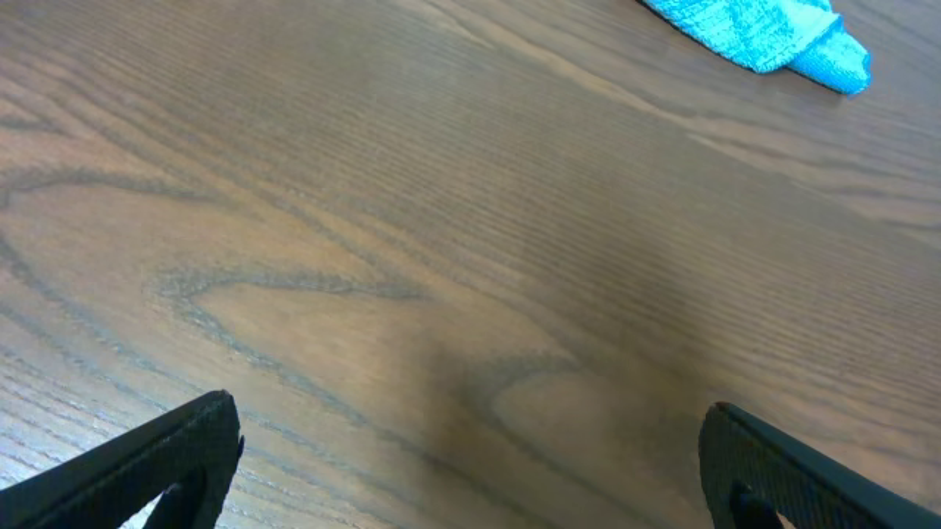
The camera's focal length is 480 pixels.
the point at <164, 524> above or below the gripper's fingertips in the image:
Below.
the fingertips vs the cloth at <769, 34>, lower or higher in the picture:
Lower.
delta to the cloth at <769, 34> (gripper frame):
21.9 centimetres right; 8.0 centimetres up; 31.3 centimetres forward.
